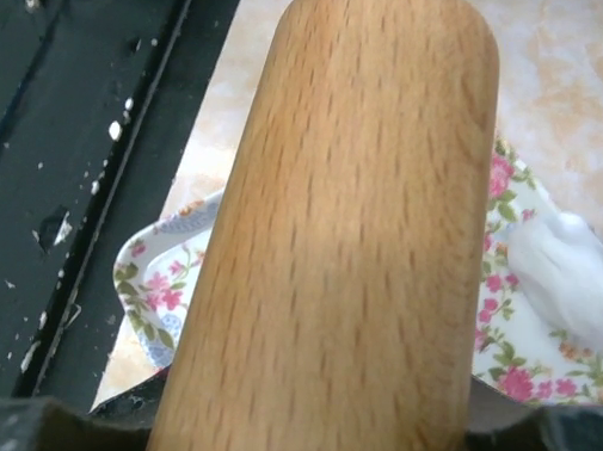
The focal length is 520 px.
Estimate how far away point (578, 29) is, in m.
0.335
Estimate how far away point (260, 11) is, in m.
0.321
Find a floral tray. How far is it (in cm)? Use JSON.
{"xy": [530, 360], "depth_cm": 9.6}
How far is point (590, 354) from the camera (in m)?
0.255
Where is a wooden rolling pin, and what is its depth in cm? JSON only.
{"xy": [308, 428], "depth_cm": 7.2}
